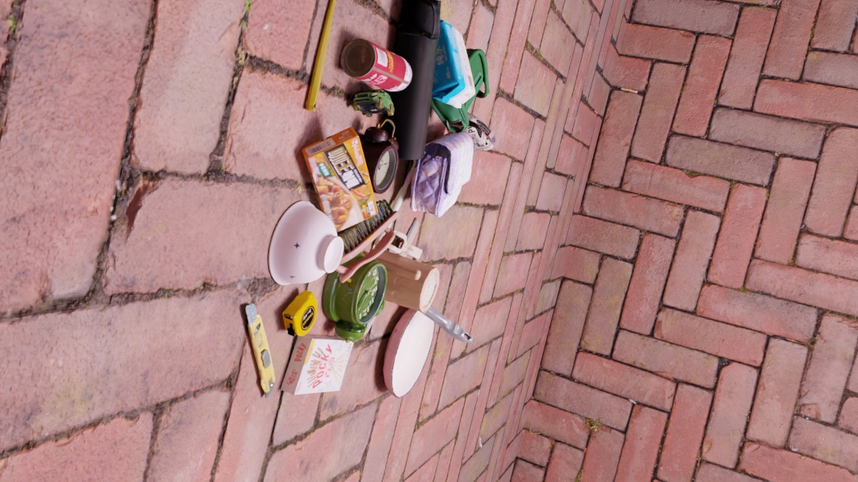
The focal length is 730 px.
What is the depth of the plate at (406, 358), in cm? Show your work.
Endpoints: (420, 311), (392, 394)
True size ≈ 17.3 cm
Apparent size = √((420 − 392)² + (394 − 311)²) = 88 px
Depth = focal length × true size ÷ apparent size = 730 × 17.3 ÷ 88 = 143.5 cm
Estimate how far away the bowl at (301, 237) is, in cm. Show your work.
Endpoints: (304, 200), (304, 284)
True size ≈ 11.1 cm
Apparent size = 284 − 200 = 84 px
Depth = focal length × true size ÷ apparent size = 730 × 11.1 ÷ 84 = 96.5 cm
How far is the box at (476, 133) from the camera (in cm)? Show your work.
Endpoints: (469, 116), (492, 148)
True size ≈ 8.0 cm
Apparent size = √((492 − 469)² + (148 − 116)²) = 39 px
Depth = focal length × true size ÷ apparent size = 730 × 8.0 ÷ 39 = 149.7 cm
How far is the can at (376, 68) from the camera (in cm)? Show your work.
Endpoints: (342, 49), (410, 83)
True size ≈ 10.7 cm
Apparent size = √((410 − 342)² + (83 − 49)²) = 76 px
Depth = focal length × true size ÷ apparent size = 730 × 10.7 ÷ 76 = 102.8 cm
